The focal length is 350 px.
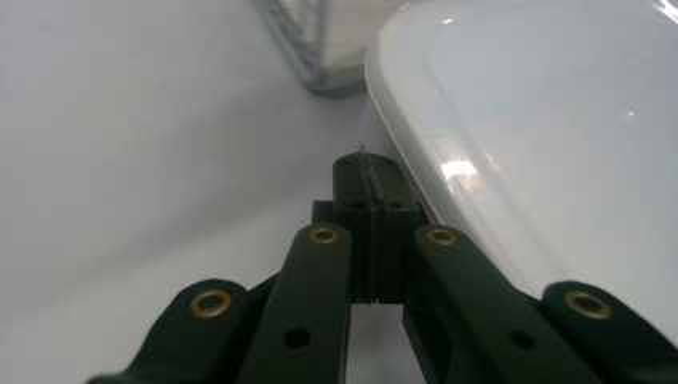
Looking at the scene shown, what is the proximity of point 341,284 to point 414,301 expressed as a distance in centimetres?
2.5

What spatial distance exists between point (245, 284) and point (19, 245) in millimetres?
75

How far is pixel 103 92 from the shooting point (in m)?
0.144

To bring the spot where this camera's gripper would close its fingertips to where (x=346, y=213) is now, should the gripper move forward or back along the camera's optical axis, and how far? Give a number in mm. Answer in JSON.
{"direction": "back", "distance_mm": 29}

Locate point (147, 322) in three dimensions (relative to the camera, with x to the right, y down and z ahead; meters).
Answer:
(-0.060, 0.041, 0.109)

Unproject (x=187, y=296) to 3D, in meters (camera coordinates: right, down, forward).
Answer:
(-0.027, 0.019, 0.061)

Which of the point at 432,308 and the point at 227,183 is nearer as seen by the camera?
the point at 432,308

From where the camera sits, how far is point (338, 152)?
14.6 centimetres

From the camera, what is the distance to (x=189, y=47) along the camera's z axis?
0.162 m

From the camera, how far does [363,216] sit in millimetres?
83

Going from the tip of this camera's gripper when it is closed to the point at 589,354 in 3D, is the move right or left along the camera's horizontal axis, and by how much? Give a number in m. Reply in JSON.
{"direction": "right", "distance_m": 0.028}

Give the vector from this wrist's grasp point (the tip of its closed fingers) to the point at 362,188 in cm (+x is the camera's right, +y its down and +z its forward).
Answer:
(-0.4, -0.8, -1.9)

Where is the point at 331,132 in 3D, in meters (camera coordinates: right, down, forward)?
(-0.002, -0.026, 0.150)

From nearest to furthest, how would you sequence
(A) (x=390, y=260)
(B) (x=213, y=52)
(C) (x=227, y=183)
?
(A) (x=390, y=260) < (C) (x=227, y=183) < (B) (x=213, y=52)

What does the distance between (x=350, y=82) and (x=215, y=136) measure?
0.067 metres

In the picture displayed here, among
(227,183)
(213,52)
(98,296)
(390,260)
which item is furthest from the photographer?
(213,52)

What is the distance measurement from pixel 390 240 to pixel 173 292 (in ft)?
0.253

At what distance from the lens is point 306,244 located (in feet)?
0.241

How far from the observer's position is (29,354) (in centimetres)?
10.1

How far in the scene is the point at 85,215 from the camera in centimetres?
12.1

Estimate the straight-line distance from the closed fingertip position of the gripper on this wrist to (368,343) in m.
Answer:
0.044

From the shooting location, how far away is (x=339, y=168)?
0.345ft

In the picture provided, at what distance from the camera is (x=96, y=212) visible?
0.401ft

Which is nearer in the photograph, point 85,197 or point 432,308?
point 432,308

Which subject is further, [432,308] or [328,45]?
[328,45]
